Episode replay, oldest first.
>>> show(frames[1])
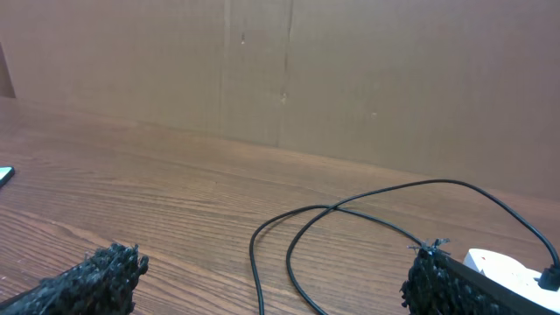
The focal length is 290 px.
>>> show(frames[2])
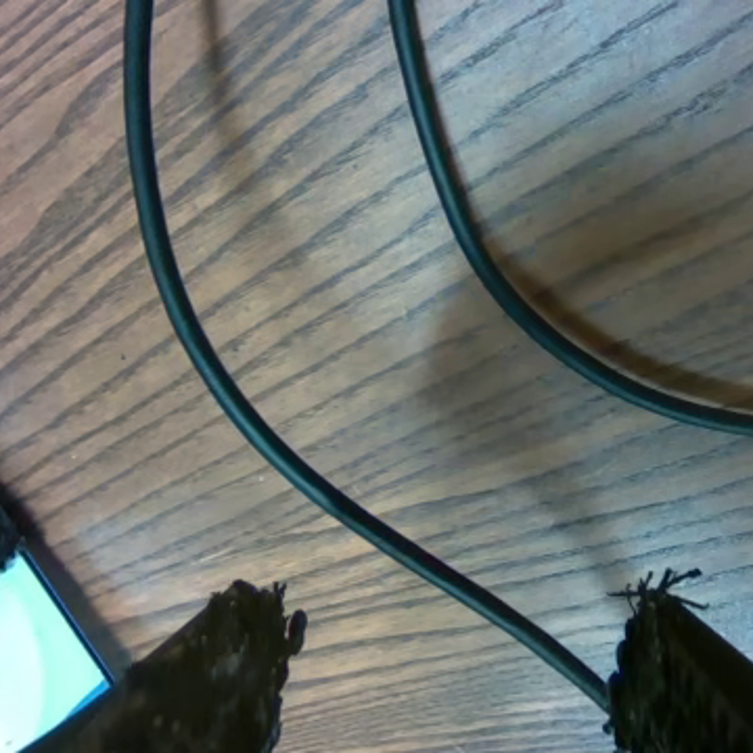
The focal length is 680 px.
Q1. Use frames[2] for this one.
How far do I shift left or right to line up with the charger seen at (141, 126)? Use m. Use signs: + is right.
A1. -0.067

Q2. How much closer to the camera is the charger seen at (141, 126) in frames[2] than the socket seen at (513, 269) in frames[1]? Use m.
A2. 0.189

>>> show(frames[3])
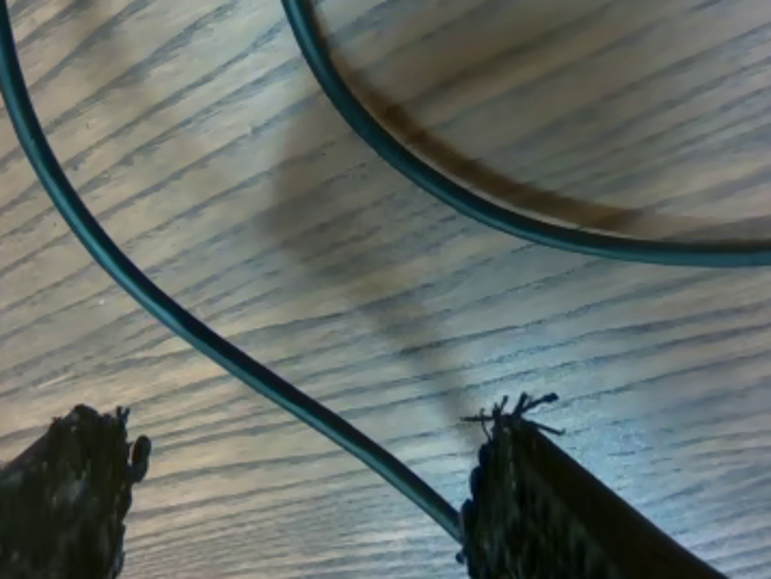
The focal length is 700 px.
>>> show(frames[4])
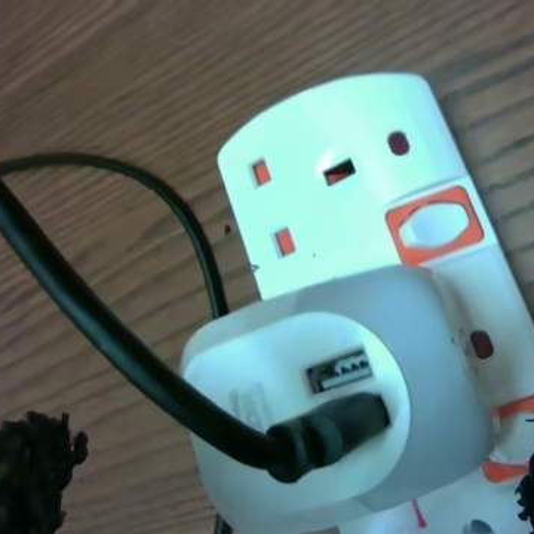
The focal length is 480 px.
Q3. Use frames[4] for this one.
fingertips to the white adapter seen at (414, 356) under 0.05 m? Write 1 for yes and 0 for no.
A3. 1

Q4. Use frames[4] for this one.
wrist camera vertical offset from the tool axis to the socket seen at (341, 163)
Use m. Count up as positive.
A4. 0.042

